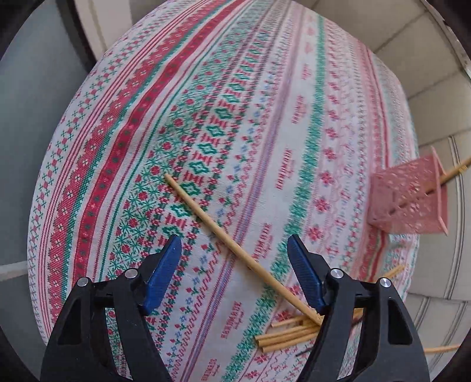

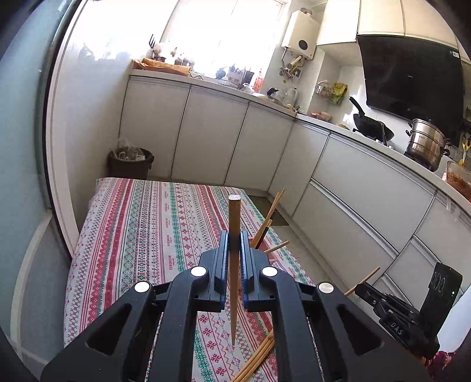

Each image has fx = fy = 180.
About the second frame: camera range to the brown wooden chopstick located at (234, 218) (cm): 11.0
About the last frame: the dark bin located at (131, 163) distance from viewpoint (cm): 80.8
